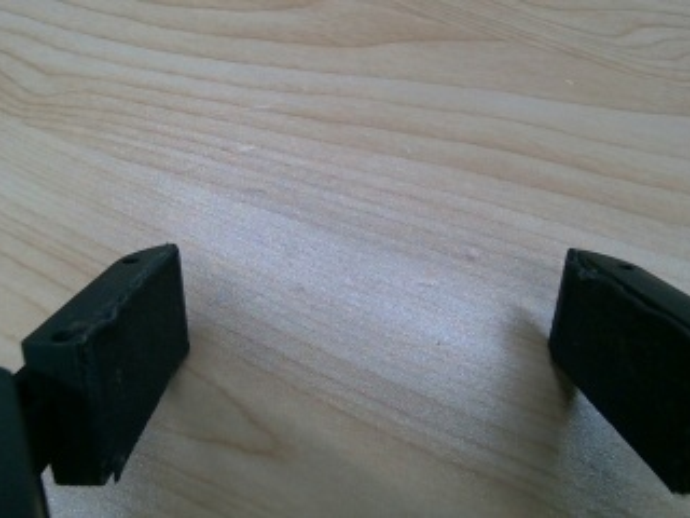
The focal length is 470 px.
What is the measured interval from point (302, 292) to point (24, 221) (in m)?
0.072

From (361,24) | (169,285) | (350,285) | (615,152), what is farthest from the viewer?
(361,24)

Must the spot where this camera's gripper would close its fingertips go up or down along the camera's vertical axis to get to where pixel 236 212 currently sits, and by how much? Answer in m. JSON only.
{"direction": "up", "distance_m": 0.018}

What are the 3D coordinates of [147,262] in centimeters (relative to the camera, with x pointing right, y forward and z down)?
(-3.4, 7.9, 0.1)

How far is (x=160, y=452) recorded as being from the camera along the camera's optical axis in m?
0.090

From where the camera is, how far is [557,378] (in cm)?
10.0

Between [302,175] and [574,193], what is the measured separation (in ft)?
0.230

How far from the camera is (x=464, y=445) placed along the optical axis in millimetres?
93

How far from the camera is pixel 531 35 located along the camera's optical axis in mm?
149

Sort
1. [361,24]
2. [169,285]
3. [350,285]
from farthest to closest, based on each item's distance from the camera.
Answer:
[361,24], [350,285], [169,285]

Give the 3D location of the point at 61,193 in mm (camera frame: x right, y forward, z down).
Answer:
(-73, 117, -17)

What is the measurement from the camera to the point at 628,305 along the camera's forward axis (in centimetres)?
7.2

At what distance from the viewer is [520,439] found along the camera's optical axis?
0.309 ft

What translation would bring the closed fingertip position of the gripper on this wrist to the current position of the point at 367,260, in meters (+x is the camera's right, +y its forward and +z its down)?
(0.000, -0.001, -0.006)

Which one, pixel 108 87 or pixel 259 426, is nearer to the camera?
pixel 259 426

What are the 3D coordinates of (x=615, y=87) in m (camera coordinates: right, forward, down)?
(0.080, 0.140, -0.051)

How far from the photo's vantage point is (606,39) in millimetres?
149

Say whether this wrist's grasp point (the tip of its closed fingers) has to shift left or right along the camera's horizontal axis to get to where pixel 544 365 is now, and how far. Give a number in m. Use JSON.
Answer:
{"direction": "right", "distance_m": 0.037}

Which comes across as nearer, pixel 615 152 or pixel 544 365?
pixel 544 365

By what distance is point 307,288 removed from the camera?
107 mm

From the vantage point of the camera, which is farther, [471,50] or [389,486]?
[471,50]

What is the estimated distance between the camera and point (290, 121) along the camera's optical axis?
130mm

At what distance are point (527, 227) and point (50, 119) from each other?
0.132m

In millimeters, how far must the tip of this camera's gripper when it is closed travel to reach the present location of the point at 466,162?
44

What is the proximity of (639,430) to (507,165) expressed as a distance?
0.243ft

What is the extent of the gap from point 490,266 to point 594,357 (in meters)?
0.036
